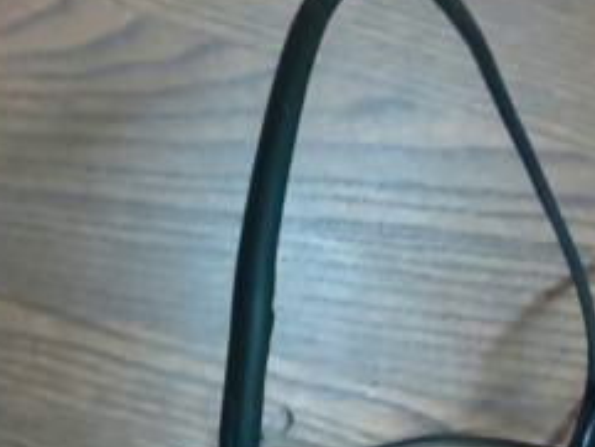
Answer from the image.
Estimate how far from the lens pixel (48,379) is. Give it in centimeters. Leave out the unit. 30.7
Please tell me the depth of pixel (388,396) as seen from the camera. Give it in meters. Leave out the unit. 0.335
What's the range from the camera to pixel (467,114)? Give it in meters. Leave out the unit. 0.347
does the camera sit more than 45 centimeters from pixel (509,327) No.
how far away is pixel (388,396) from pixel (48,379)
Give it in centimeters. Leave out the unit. 13.7
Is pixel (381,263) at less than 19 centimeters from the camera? No.
